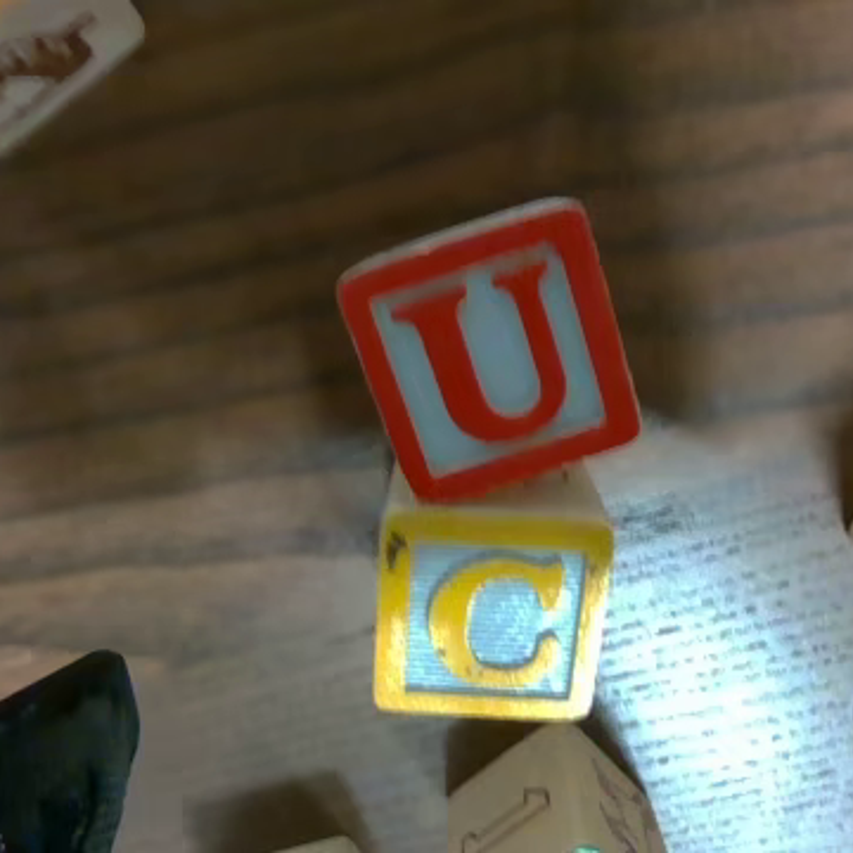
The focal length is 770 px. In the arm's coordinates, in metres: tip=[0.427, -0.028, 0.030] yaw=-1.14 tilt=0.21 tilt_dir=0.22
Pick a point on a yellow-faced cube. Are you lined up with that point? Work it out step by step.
Yellow-faced cube: pixel (494, 560)
Where the gripper would land: (481, 667)
Error right in the picture ≈ 0.001 m
Error up in the picture ≈ 0.016 m
Picture right, in the arm's axes = (cos(yaw), sin(yaw)) = (cos(-1.14), sin(-1.14)) = (0.418, -0.909)
Picture up, in the arm's axes = (-sin(yaw), cos(yaw)) = (0.909, 0.418)
Move = error right × picture right + error up × picture up = 0.001 × (0.418, -0.909) + 0.016 × (0.909, 0.418) = (0.015, 0.006) m
New position = tip + move = (0.427, -0.028) + (0.015, 0.006) = (0.442, -0.022) m
Length of the move = √(0.015² + 0.006²) = 0.016 m
Lined up (within 0.02 m)? 0.016 < 0.02, so yes
